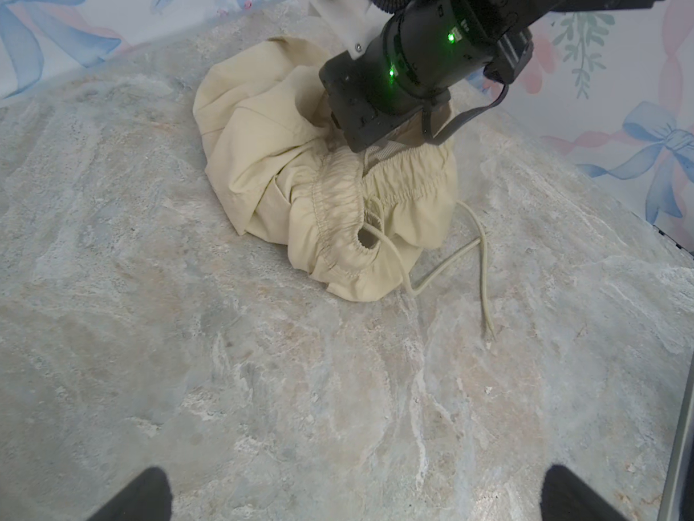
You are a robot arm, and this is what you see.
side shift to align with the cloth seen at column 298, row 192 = left: 2 inches
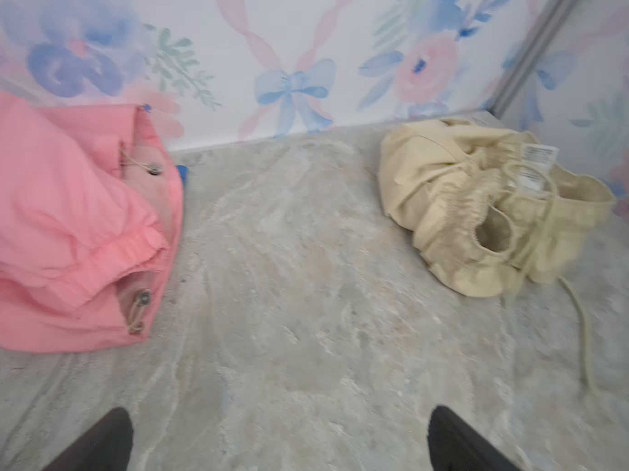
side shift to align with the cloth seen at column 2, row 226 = left: 8 inches
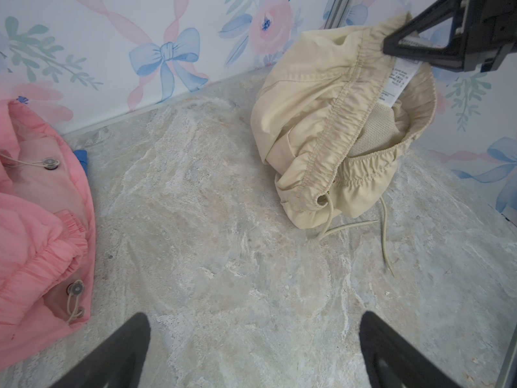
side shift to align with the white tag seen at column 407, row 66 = right: 7 inches
